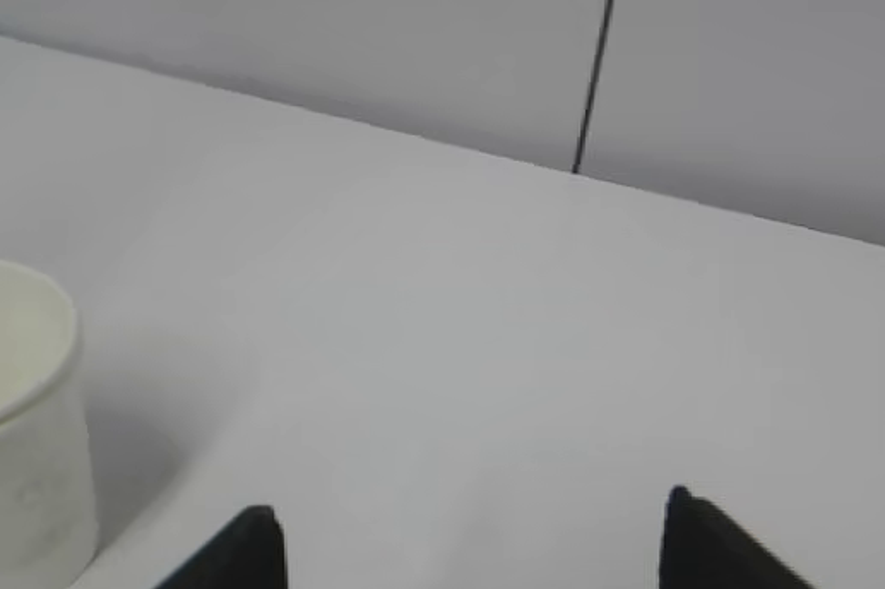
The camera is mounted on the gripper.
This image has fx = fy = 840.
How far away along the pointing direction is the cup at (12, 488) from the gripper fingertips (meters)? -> That'd be 0.10m.
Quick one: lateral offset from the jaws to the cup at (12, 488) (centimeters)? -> Just about 12cm to the left.
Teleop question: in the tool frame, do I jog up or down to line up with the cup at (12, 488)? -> It's down in the gripper's frame.
